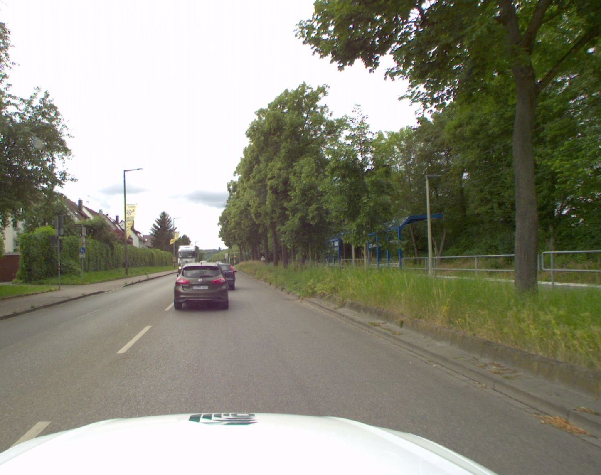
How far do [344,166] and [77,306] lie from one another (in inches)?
445

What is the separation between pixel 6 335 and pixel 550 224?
29688mm

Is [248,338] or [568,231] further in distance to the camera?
[568,231]

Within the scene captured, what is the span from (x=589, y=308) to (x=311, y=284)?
10.6 meters

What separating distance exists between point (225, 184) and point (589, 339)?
5218 cm

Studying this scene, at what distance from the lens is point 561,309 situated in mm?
5834

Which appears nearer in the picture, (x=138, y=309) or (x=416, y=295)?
(x=416, y=295)

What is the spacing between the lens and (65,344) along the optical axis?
698 centimetres

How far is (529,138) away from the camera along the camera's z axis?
8486 millimetres

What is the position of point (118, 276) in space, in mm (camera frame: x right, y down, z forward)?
(-16717, 3514, 34277)

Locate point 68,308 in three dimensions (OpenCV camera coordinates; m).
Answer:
(-8.56, 2.55, 13.36)

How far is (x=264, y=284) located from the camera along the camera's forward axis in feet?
87.0

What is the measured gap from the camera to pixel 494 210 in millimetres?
29869

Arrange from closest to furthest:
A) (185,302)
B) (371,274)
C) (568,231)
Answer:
(185,302) → (371,274) → (568,231)

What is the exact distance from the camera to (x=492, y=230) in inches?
1388

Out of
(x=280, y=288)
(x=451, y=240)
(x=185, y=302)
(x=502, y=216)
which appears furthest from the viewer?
(x=451, y=240)

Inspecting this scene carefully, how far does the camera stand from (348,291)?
12.7 m

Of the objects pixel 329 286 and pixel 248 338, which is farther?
pixel 329 286

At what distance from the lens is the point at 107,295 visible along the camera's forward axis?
1870 centimetres

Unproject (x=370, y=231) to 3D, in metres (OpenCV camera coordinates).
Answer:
(2.29, -0.19, 15.15)

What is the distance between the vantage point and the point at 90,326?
9073mm

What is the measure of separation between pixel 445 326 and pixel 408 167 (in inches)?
1324

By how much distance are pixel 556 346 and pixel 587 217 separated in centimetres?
2471
